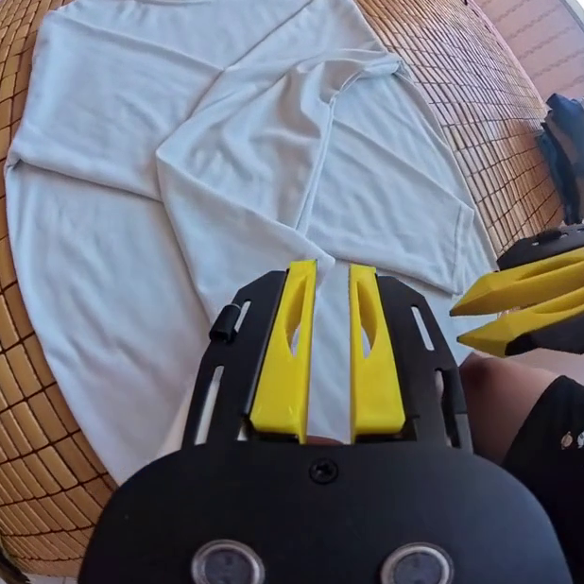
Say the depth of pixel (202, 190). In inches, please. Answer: I'd say 7.9 inches.
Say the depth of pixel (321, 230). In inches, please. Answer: I'd say 9.0 inches.
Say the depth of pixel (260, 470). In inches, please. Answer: I'd say 2.0 inches.
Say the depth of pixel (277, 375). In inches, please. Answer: I'd say 3.0 inches.
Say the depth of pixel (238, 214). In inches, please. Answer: I'd say 8.2 inches.
